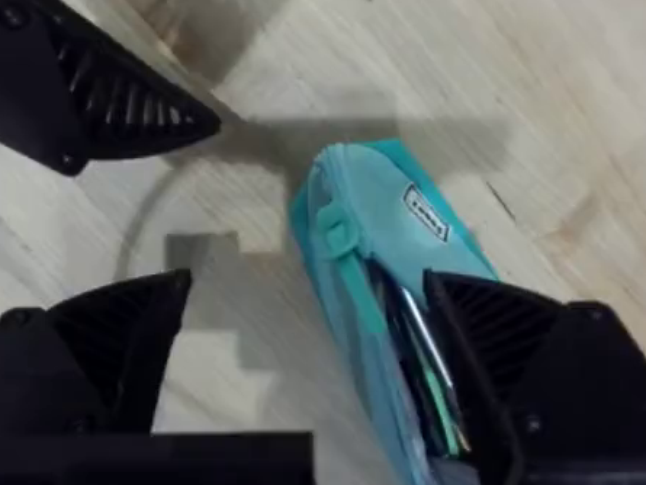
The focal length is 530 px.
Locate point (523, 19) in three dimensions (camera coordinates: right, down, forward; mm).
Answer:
(112, -125, 301)

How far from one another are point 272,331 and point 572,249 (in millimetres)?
188

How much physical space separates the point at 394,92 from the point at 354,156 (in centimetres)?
6.2

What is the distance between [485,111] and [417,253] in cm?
11.3

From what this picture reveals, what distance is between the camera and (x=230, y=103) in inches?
11.67

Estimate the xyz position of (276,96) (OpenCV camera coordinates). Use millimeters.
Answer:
(-26, -82, 298)

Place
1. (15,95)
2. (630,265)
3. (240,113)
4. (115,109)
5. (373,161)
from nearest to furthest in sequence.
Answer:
(15,95) < (115,109) < (373,161) < (240,113) < (630,265)

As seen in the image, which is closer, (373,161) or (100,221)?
(373,161)

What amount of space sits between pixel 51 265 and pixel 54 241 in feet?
0.046

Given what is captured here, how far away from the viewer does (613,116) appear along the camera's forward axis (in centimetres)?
31.5

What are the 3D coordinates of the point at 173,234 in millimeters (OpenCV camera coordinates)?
(-87, -5, 307)

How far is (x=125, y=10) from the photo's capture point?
0.284 metres

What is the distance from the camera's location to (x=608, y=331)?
134 millimetres

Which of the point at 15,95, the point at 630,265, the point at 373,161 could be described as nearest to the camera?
the point at 15,95

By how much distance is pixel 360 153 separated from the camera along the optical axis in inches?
10.59

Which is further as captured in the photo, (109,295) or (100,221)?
(100,221)

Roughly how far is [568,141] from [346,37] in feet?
0.468

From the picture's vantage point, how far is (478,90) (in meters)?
0.306

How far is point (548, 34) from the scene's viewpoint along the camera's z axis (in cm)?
30.4

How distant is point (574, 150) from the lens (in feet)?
1.038

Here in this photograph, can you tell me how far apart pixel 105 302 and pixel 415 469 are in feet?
0.559

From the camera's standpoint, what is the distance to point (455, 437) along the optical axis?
1.012ft
